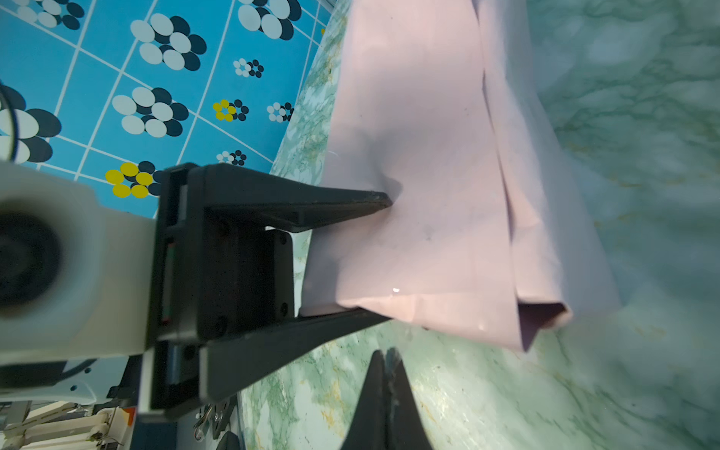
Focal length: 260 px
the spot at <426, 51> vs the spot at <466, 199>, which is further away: The spot at <426, 51>.
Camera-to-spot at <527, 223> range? 2.5 inches.
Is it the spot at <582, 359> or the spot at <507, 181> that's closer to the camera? The spot at <507, 181>.
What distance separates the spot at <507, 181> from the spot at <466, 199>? 0.5 inches.
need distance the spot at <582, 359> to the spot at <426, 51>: 5.8 inches.
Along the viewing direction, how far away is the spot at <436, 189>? 3.7 inches.
